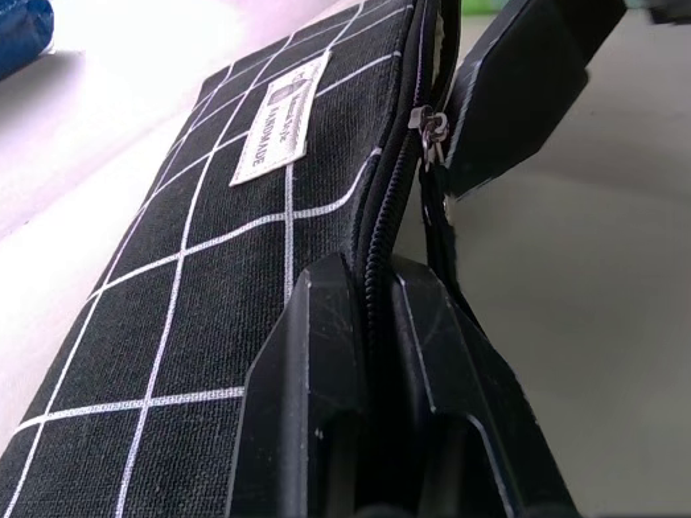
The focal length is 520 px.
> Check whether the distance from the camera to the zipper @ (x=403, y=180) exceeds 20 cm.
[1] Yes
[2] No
[2]
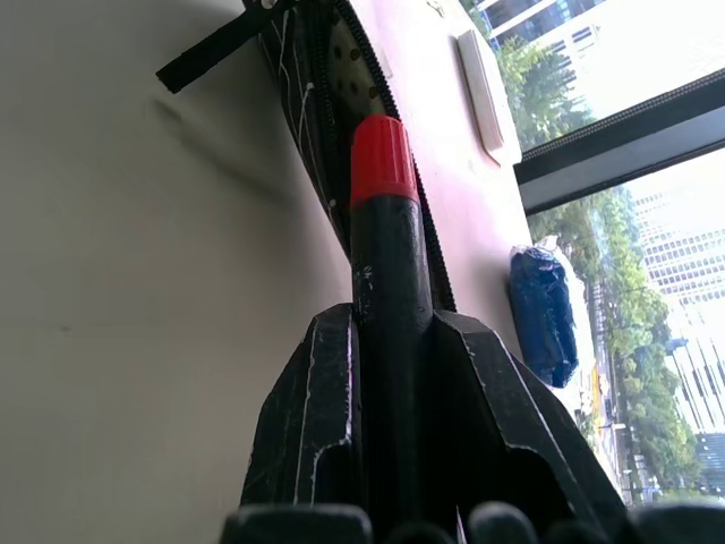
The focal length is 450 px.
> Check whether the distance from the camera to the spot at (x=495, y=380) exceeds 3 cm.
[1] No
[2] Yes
[2]
